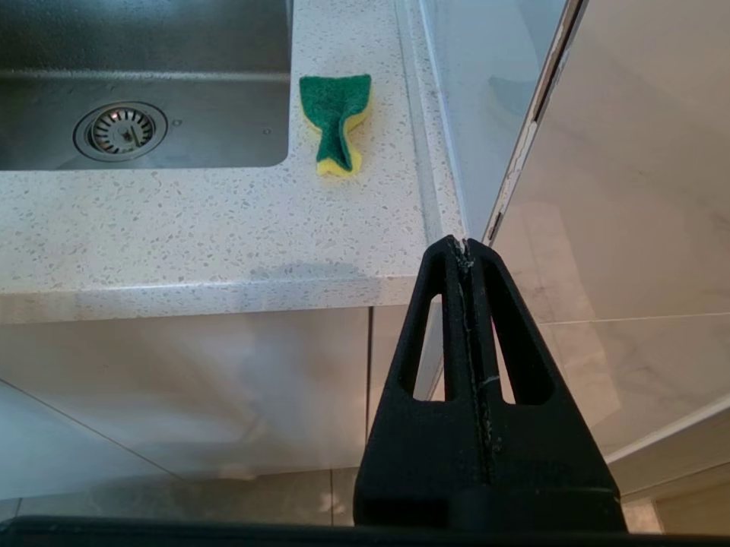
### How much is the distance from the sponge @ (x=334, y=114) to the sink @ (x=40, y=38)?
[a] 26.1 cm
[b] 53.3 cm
[b]

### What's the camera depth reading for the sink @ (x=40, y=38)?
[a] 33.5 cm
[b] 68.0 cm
[b]

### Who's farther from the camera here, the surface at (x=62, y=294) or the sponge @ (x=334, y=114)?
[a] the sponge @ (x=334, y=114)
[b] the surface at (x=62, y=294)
[a]

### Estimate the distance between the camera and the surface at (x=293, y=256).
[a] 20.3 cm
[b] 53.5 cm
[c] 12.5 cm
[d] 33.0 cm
[d]

